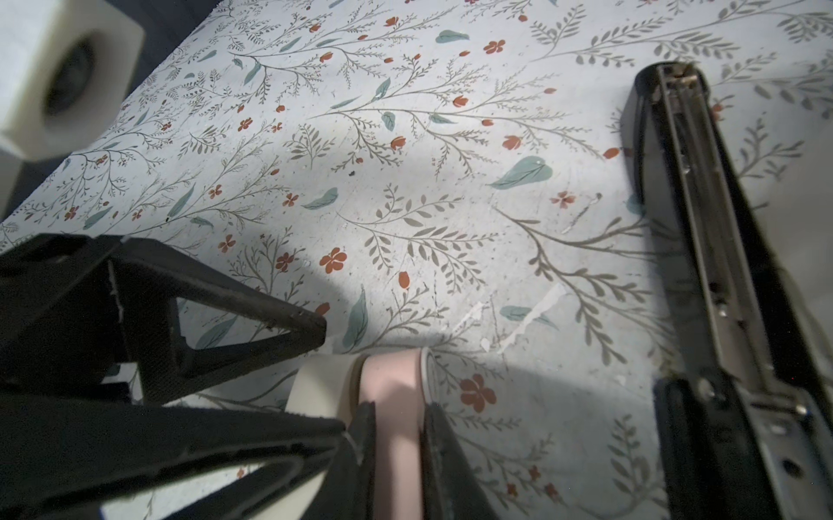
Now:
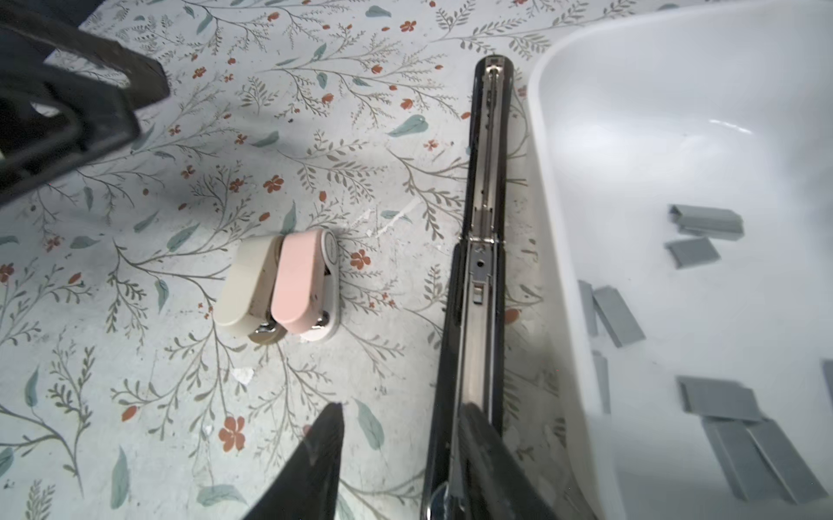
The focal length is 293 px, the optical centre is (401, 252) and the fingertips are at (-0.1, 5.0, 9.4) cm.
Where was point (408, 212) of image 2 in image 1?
[547, 310]
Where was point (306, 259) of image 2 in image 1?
[408, 426]
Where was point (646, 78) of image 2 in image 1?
out of view
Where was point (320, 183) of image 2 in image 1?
[398, 260]
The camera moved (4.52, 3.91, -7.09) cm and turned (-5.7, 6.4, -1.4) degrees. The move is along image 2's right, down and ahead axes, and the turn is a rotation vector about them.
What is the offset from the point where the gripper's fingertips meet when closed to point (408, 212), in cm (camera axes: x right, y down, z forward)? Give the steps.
Match in image 1: (547, 310)
Lens distortion: small
Without the rotation = (547, 310) rotated by (5.7, -6.4, 1.4) degrees = (505, 281)
Shift in x = 505 - 408 = 97 px
Pixels from centre = 505 - 401 = 104 px
Depth = (focal length * move right - pixels from centre * move ahead) / shift = (293 * 4.52 - 104 * (-7.09)) / 97 = (1324.36 - (-737.36)) / 97 = 2061.72 / 97 = 21.3 cm
Right of the camera: about 0.5 cm
Down from the camera: about -2.7 cm
From the fingertips = (right, down, depth) - fingertips = (0.5, -2.7, 21.3) - (-0.1, 5.0, 9.4) = (0.6, -7.7, 11.9) cm
Would the fingertips close on that exact spot? no
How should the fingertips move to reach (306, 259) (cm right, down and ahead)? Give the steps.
Match in image 1: (408, 426)
Lens distortion: small
Without the rotation = (408, 426) rotated by (5.7, -6.4, 1.4) degrees = (372, 389)
Shift in y = 389 - 259 = 130 px
Pixels from centre = 389 - 252 = 137 px
Depth = (focal length * move down - pixels from centre * move ahead) / shift = (293 * 3.91 - 137 * (-7.09)) / 130 = (1145.63 - (-971.33)) / 130 = 2116.96 / 130 = 16.3 cm
Right of the camera = (x - centre x) * depth / focal length = (306 - 401) * 16.3 / 293 = -5.3 cm
Down from the camera = (y - centre y) * depth / focal length = (259 - 252) * 16.3 / 293 = 0.4 cm
From the fingertips = (right, down, depth) - fingertips = (-5.3, 0.4, 16.3) - (-0.1, 5.0, 9.4) = (-5.2, -4.6, 6.9) cm
Would the fingertips close on that exact spot? no
